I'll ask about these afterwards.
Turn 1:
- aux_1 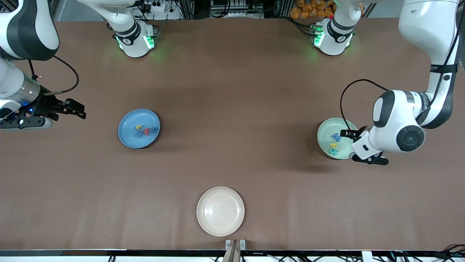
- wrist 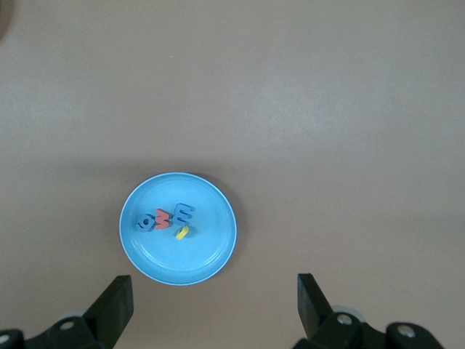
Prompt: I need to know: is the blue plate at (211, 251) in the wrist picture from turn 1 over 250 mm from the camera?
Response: Yes.

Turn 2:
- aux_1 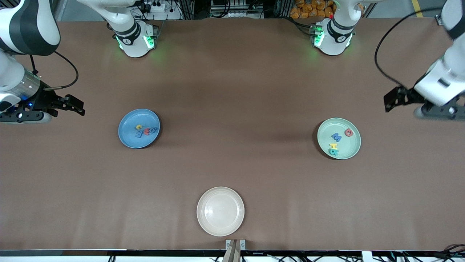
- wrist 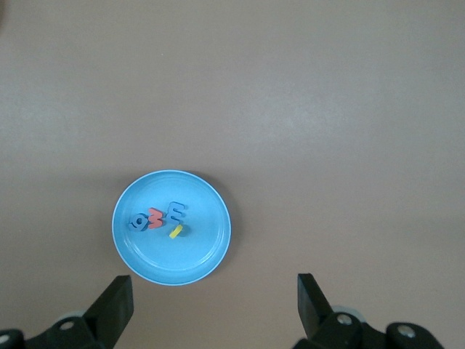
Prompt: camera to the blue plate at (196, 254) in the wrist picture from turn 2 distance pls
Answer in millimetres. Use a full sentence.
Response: In camera coordinates, the blue plate at (196, 254) in the wrist picture from turn 2 has a depth of 488 mm.

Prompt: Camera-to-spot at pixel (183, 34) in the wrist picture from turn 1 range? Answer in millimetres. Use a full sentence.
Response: The spot at pixel (183, 34) in the wrist picture from turn 1 is at a depth of 453 mm.

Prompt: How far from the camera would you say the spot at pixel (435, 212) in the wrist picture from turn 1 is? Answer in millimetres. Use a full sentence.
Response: The spot at pixel (435, 212) in the wrist picture from turn 1 appears at a camera distance of 482 mm.

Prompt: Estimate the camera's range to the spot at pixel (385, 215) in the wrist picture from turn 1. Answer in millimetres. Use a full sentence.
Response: The spot at pixel (385, 215) in the wrist picture from turn 1 appears at a camera distance of 485 mm.

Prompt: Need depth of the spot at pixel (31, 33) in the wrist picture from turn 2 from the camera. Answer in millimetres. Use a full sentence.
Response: The camera is separated from the spot at pixel (31, 33) in the wrist picture from turn 2 by 458 mm.

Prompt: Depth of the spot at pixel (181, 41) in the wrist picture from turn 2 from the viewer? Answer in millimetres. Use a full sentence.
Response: From the lens, the spot at pixel (181, 41) in the wrist picture from turn 2 is about 455 mm away.

